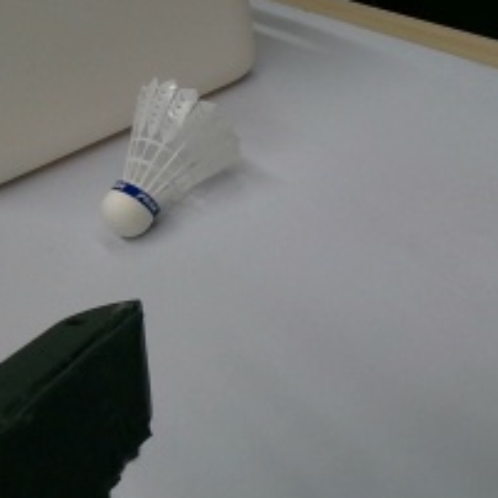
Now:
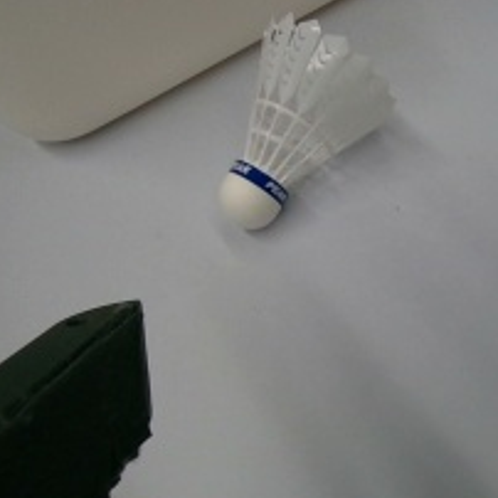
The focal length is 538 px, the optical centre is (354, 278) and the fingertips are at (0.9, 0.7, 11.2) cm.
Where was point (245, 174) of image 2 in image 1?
[123, 189]
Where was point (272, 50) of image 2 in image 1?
[142, 103]
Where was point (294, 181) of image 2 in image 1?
[164, 200]
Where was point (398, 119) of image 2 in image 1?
[245, 162]
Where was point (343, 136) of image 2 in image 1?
[202, 168]
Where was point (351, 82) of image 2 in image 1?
[202, 121]
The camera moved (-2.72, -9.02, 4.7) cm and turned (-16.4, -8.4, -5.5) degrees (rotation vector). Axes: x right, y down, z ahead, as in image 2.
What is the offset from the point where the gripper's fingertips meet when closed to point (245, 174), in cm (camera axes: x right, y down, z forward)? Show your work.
Match in image 1: (123, 189)
Lens distortion: small
Corrected for the turn = (123, 189) rotated by (16.4, 8.4, 5.5) degrees = (212, 7)
Shift in y = 7 - 174 = -167 px
Pixels from centre = 7 - 278 = -271 px
Depth = (focal length * move down - pixels from centre * move ahead) / shift = (538 * (-9.02) - (-271) * 4.7) / (-167) = (-4852.76 - (-1273.7)) / (-167) = -3579.06 / (-167) = 21.4 cm
Right of the camera = (x - centre x) * depth / focal length = (245 - 354) * 21.4 / 538 = -4.3 cm
Down from the camera = (y - centre y) * depth / focal length = (174 - 278) * 21.4 / 538 = -4.1 cm
Offset = (right, down, depth) - fingertips = (-4.3, -4.1, 21.4) - (0.9, 0.7, 11.2) = (-5.2, -4.8, 10.2) cm
Between the fingers? no
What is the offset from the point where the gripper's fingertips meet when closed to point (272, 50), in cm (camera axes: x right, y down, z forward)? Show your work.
Match in image 1: (142, 103)
Lens distortion: small
Corrected for the turn = (142, 103) rotated by (16.4, 8.4, 5.5) degrees = (231, -96)
Shift in y = -96 - 50 = -146 px
Pixels from centre = -96 - 278 = -374 px
Depth = (focal length * move down - pixels from centre * move ahead) / shift = (538 * (-9.02) - (-374) * 4.7) / (-146) = (-4852.76 - (-1757.8)) / (-146) = -3094.96 / (-146) = 21.2 cm
Right of the camera = (x - centre x) * depth / focal length = (272 - 354) * 21.2 / 538 = -3.2 cm
Down from the camera = (y - centre y) * depth / focal length = (50 - 278) * 21.2 / 538 = -9.0 cm
Offset = (right, down, depth) - fingertips = (-3.2, -9.0, 21.2) - (0.9, 0.7, 11.2) = (-4.1, -9.7, 10.0) cm
Between the fingers? no
